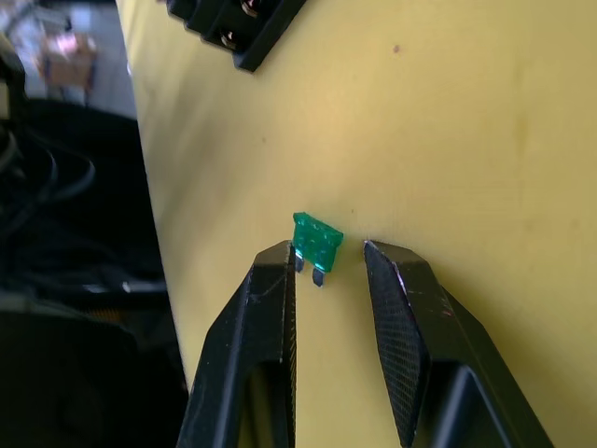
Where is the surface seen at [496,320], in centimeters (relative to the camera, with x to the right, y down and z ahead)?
(3.8, 1.9, 7.1)

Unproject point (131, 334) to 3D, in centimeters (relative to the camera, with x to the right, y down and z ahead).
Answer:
(-12.9, 8.5, 28.1)

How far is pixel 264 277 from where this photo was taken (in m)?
0.077

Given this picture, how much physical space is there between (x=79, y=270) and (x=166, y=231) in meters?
0.659

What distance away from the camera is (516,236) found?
0.227 ft

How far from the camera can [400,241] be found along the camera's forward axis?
90 millimetres

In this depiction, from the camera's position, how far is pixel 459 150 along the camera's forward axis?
7.9cm

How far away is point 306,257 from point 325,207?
0.016 meters

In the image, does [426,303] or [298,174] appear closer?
[426,303]

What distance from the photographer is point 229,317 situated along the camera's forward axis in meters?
0.069

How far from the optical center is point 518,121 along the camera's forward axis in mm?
69

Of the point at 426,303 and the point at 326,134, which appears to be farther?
the point at 326,134

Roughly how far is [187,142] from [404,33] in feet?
0.467

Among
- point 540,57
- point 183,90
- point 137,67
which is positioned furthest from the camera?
point 137,67

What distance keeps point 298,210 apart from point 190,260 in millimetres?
98

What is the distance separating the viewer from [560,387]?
6.3 cm

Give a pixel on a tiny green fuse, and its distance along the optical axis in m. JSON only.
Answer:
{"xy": [317, 240], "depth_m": 0.108}

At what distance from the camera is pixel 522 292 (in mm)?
68
